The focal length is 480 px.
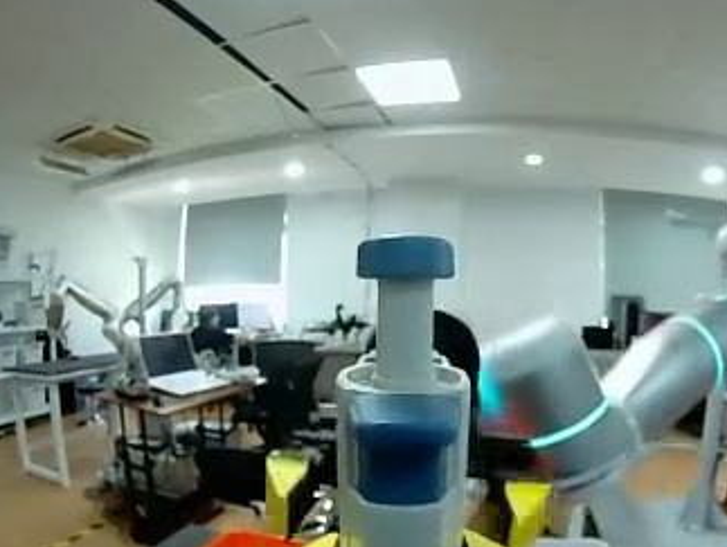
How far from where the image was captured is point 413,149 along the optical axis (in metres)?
4.234

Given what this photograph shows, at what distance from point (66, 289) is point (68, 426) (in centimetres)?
231.3

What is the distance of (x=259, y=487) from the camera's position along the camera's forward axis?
1.567 m

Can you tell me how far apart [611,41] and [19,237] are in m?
5.217

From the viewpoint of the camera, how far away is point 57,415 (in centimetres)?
249.3

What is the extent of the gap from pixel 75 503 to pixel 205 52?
274.9cm

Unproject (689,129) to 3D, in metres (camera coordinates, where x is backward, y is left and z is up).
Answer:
(-3.005, -2.488, 1.260)

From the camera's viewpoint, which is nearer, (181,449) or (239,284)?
(181,449)

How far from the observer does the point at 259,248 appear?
19.289 ft

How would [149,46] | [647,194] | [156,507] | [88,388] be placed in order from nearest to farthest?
1. [156,507]
2. [149,46]
3. [88,388]
4. [647,194]

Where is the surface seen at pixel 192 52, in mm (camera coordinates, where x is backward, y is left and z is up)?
(-2520, 1018, 1352)

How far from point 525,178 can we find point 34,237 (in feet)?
17.180

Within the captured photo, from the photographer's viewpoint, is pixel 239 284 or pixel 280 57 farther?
pixel 239 284

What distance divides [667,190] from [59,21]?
553.9 centimetres

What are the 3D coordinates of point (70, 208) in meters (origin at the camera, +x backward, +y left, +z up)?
(-4.706, 3.320, 0.881)

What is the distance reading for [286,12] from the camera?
2.193 metres

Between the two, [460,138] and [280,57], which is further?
[460,138]

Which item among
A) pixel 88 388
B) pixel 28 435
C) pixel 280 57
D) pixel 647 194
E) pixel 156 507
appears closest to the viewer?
pixel 156 507

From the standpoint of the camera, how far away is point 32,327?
399.9 centimetres

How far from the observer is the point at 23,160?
12.386 feet

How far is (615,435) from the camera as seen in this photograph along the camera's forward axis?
0.351m

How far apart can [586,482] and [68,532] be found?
2.555 metres

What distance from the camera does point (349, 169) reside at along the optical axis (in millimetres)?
4850
